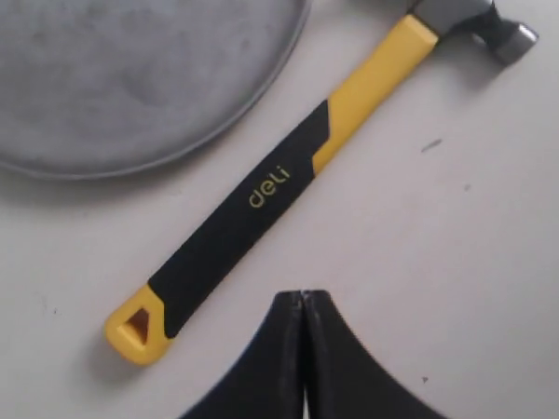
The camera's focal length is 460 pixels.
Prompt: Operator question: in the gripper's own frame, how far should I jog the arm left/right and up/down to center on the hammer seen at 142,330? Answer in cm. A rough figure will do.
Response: left by 9 cm / down by 8 cm

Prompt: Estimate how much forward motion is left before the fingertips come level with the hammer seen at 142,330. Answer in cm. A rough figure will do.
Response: roughly 11 cm

